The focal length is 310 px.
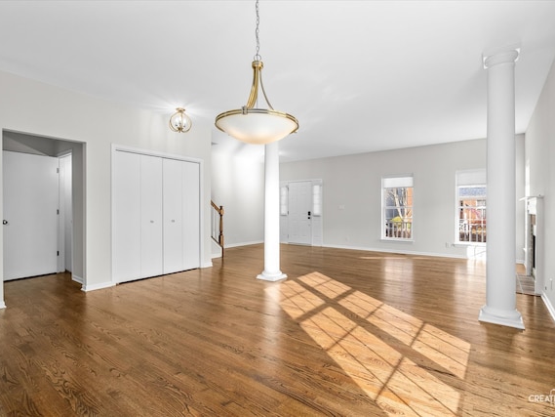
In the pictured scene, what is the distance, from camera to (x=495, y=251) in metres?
3.08

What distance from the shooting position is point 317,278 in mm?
5170

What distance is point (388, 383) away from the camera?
2029 mm

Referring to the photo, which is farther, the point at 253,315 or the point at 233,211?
the point at 233,211

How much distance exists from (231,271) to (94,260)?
2191 mm

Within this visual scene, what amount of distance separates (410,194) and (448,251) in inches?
66.3

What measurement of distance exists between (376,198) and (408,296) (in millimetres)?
4728

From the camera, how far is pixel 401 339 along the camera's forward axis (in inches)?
107

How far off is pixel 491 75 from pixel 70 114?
5232mm

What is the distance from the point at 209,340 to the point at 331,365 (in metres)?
1.13

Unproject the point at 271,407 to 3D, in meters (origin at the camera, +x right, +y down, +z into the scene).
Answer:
(-0.03, 1.17, 1.81)

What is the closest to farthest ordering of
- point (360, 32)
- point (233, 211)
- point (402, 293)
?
point (360, 32) < point (402, 293) < point (233, 211)

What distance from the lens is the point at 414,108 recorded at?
488 cm

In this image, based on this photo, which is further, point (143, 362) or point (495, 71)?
point (495, 71)

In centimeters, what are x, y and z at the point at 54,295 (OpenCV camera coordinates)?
(-300, 117, 428)

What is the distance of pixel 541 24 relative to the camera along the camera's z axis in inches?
103

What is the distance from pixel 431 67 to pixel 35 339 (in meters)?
4.91

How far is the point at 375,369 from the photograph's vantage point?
2207mm

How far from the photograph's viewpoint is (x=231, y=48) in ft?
10.5

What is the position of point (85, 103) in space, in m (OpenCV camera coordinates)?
(-2.73, -1.50, 4.51)

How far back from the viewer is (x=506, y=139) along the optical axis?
3024mm

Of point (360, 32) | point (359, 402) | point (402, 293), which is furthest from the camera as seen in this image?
point (402, 293)

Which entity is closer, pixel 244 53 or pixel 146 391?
pixel 146 391
